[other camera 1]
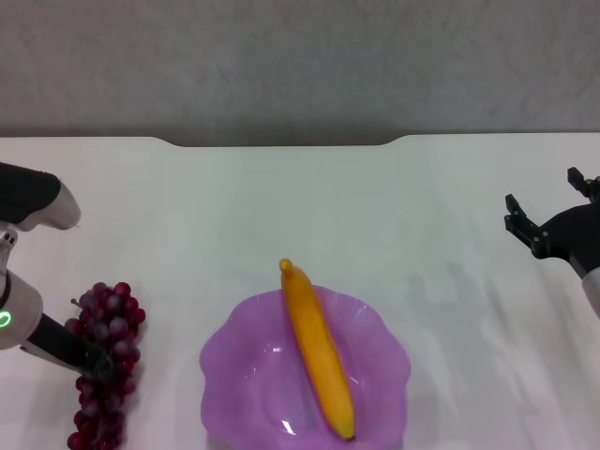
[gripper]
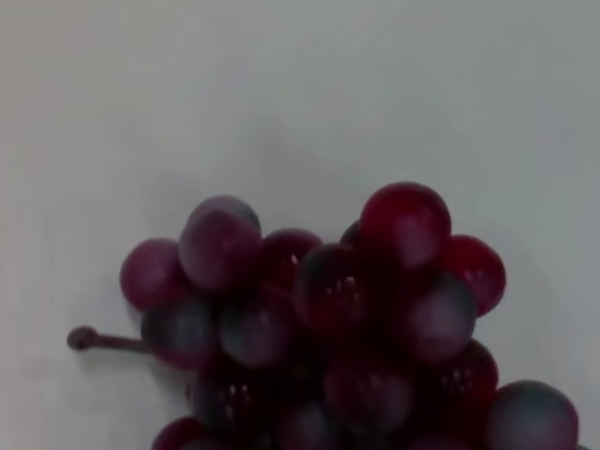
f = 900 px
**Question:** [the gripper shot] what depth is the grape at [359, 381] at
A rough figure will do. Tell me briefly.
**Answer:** Roughly 18 centimeters.

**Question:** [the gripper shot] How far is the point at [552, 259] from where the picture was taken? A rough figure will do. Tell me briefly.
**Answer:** About 26 centimeters.

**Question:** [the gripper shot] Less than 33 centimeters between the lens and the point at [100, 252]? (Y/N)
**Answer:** Y

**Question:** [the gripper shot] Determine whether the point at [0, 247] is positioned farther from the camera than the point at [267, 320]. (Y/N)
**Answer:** Y

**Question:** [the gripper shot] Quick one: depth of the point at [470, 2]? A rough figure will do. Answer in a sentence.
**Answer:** It's roughly 28 centimeters from the lens.

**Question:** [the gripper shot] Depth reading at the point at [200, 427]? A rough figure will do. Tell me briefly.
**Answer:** Roughly 21 centimeters.

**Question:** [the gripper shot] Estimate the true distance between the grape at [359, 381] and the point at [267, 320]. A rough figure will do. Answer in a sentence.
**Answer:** That's roughly 3 centimeters.

